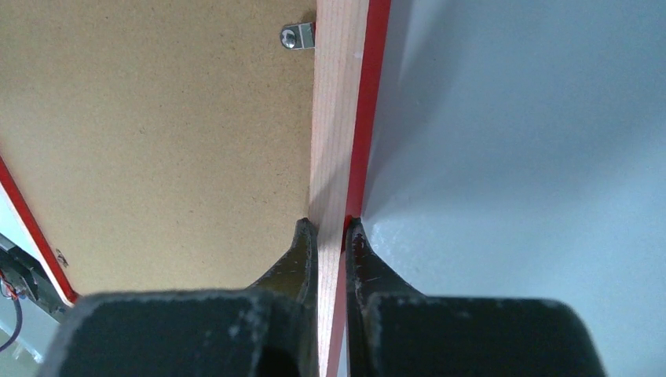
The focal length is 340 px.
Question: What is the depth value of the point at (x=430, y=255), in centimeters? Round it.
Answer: 15

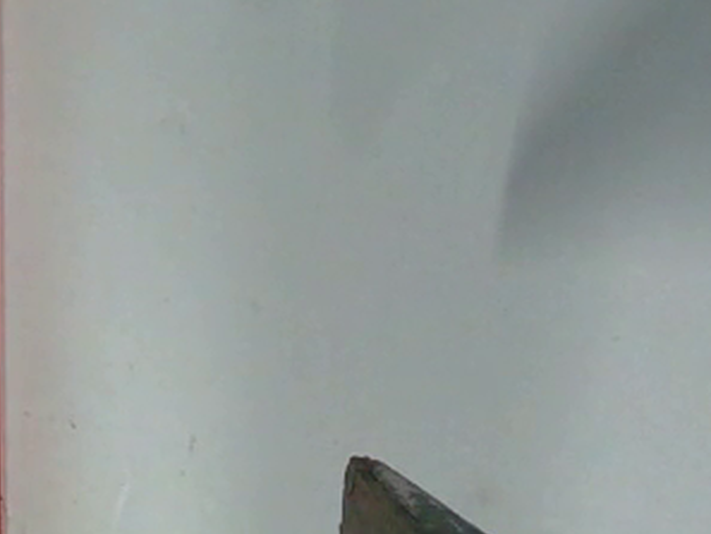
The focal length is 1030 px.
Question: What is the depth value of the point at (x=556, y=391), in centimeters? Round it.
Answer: 17

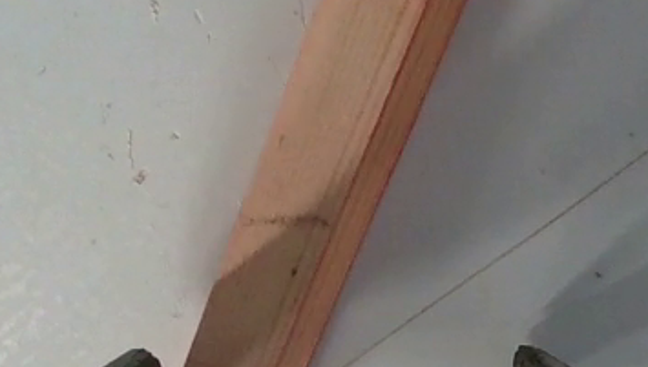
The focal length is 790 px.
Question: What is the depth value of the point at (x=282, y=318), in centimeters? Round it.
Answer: 14

